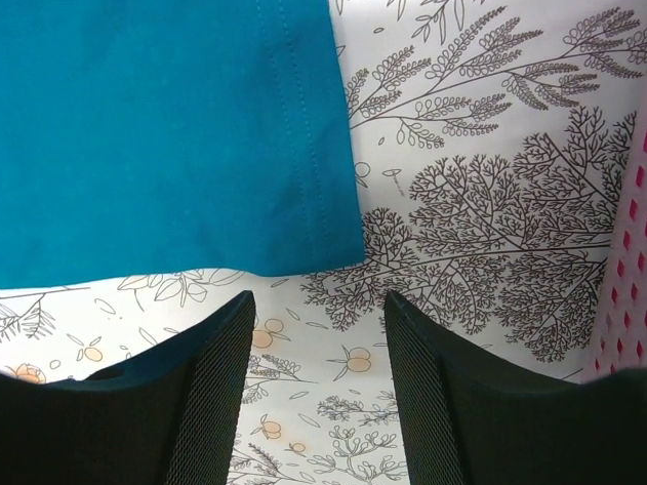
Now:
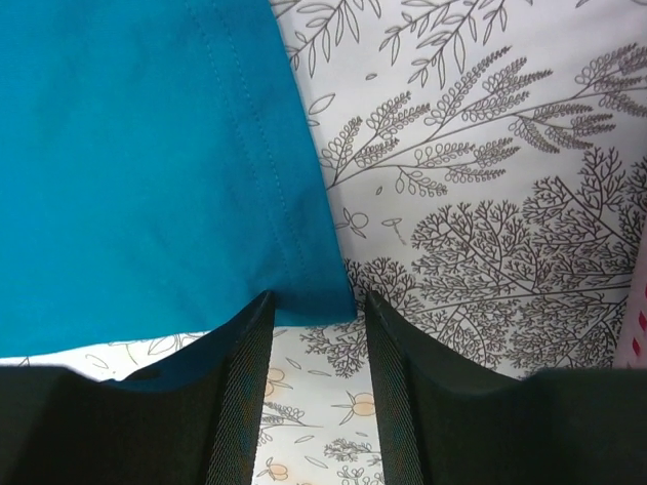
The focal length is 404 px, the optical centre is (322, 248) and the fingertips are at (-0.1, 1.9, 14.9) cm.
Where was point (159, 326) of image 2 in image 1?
[178, 261]
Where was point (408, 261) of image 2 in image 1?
[406, 213]
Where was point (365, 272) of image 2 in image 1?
[365, 222]
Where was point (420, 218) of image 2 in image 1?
[418, 170]
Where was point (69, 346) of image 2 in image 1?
[88, 278]
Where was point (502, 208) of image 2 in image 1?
[495, 163]
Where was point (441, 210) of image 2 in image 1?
[438, 162]
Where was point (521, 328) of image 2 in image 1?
[510, 285]
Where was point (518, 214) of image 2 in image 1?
[509, 169]
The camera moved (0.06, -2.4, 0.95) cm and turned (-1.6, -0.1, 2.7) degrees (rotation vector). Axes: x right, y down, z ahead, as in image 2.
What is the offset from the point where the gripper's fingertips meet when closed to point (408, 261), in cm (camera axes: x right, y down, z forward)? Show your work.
In image 1: (406, 213)
Lens distortion: small
Corrected for the turn = (406, 213) rotated by (1.6, 0.1, -2.7) degrees = (405, 198)
Disparity in y = 198 - 261 = -63 px
Pixels from centre = 198 - 248 = -50 px
Depth = (focal length * move down - pixels from centre * move ahead) / disparity = (404 * (-2.4) - (-50) * 0.95) / (-63) = (-969.6 - (-47.5)) / (-63) = -922.1 / (-63) = 14.6 cm
Right of the camera = (x - centre x) * depth / focal length = (408 - 322) * 14.6 / 404 = 3.1 cm
Down from the camera = (y - centre y) * depth / focal length = (261 - 248) * 14.6 / 404 = 0.5 cm
From the fingertips = (right, down, depth) - fingertips = (3.1, 0.5, 14.6) - (-0.1, 1.9, 14.9) = (3.2, -1.4, -0.3) cm
Would the fingertips close on that exact spot? maybe
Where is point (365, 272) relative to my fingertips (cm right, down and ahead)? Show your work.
In image 1: (365, 222)
Lens distortion: small
Corrected for the turn = (365, 222) rotated by (1.6, 0.1, -2.7) degrees = (364, 209)
Disparity in y = 209 - 272 = -63 px
Pixels from centre = 209 - 248 = -39 px
Depth = (focal length * move down - pixels from centre * move ahead) / disparity = (404 * (-2.4) - (-39) * 0.95) / (-63) = (-969.6 - (-37.05)) / (-63) = -932.55 / (-63) = 14.8 cm
Right of the camera = (x - centre x) * depth / focal length = (365 - 322) * 14.8 / 404 = 1.6 cm
Down from the camera = (y - centre y) * depth / focal length = (272 - 248) * 14.8 / 404 = 0.9 cm
From the fingertips = (right, down, depth) - fingertips = (1.6, 0.9, 14.8) - (-0.1, 1.9, 14.9) = (1.7, -1.0, -0.1) cm
Would the fingertips close on that exact spot? maybe
